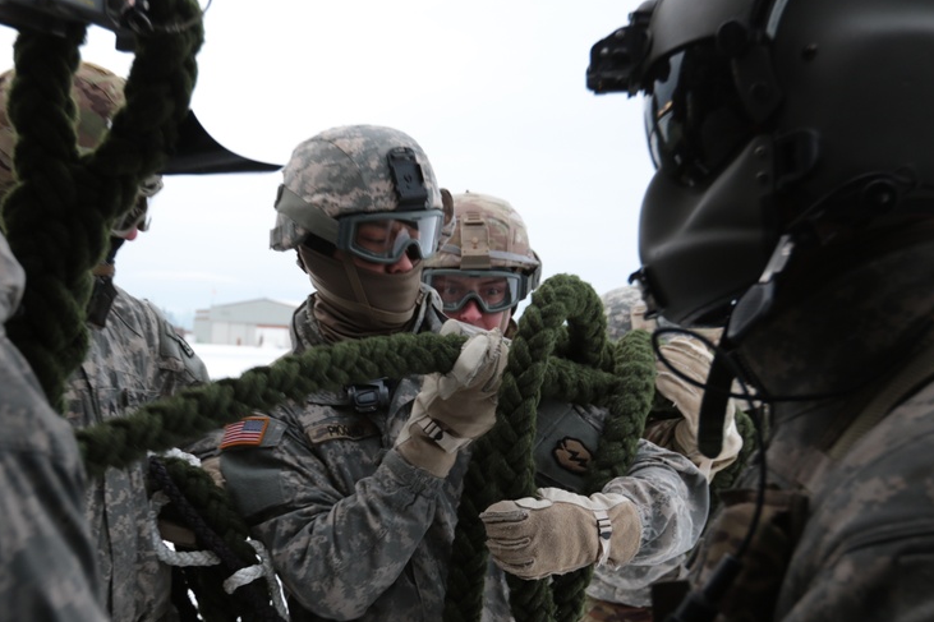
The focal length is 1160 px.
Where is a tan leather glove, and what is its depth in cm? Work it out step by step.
Pixel: (561, 531)
Edge pixels: (486, 537), (640, 526)
Size in pixels = sqrt((640 - 486)**2 + (537 - 526)**2) = 154 px
Real size ~ 19.2 cm
Distance from the camera = focal length * real size / size in pixels = 1160 * 19.2 / 154 = 144.6 cm
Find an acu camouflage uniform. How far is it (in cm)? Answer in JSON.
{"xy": [127, 511], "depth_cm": 156.1}
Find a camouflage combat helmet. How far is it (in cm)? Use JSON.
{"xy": [1, 136], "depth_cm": 160.4}
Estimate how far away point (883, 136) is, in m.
0.93
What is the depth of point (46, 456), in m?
0.79
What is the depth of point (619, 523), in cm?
148.4
